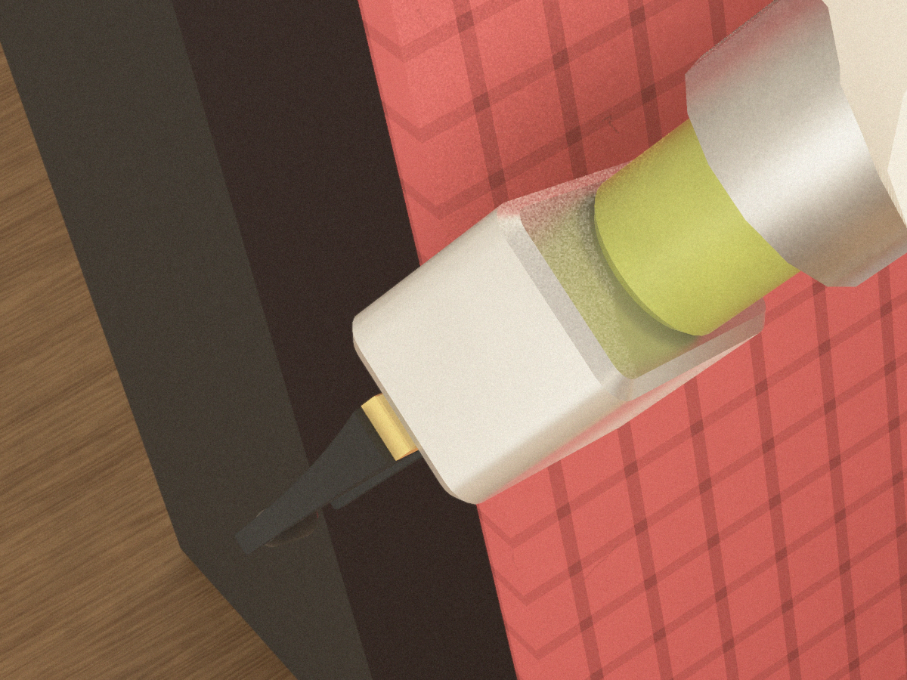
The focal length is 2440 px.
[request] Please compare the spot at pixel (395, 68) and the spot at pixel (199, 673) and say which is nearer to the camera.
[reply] The spot at pixel (395, 68)
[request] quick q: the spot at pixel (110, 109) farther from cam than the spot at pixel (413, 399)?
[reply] Yes
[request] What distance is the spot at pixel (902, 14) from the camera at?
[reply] 523 millimetres
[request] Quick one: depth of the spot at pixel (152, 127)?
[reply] 1653 millimetres
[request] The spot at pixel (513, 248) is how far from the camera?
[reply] 582 millimetres
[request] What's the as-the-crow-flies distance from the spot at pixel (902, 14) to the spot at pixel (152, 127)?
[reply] 1172 millimetres
